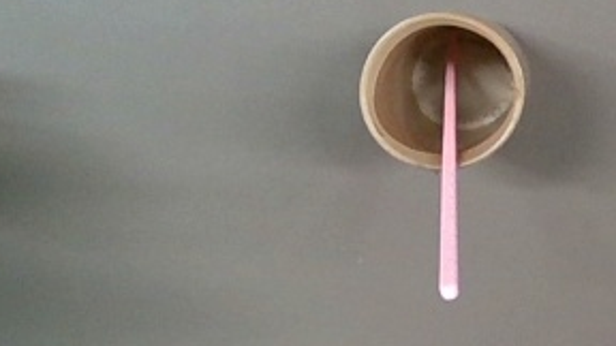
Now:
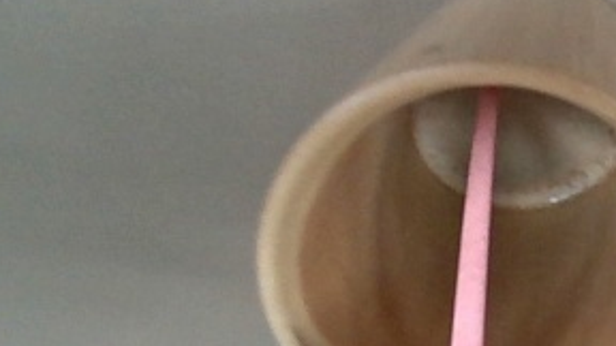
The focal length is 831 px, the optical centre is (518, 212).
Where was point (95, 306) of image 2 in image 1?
[256, 223]
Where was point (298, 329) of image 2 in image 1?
[375, 123]
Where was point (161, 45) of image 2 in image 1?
[290, 74]
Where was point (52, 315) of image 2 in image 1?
[233, 232]
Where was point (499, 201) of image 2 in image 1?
[461, 126]
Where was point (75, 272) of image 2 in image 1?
[246, 204]
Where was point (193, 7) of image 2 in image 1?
[305, 53]
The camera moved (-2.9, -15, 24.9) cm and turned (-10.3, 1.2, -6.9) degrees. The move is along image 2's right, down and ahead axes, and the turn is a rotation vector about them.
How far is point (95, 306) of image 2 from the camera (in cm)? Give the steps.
Match in image 1: (256, 223)
Lens distortion: small
Without the rotation = (256, 223) rotated by (10.3, -1.2, 6.9) degrees = (242, 39)
Parallax in y = 39 - 306 = -267 px
Pixels from centre = 39 - 212 = -173 px
Depth = (focal length · move down - pixels from centre · move ahead) / parallax = (831 · (-15) - (-173) · 24.9) / (-267) = (-12465 - (-4307.7)) / (-267) = -8157.3 / (-267) = 30.6 cm
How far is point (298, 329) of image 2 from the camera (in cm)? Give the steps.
Match in image 1: (375, 123)
Lens distortion: small
Without the rotation = (375, 123) rotated by (10.3, -1.2, 6.9) degrees = (373, -52)
Parallax in y = -52 - 329 = -381 px
Pixels from centre = -52 - 212 = -264 px
Depth = (focal length · move down - pixels from centre · move ahead) / parallax = (831 · (-15) - (-264) · 24.9) / (-381) = (-12465 - (-6573.6)) / (-381) = -5891.4 / (-381) = 15.5 cm
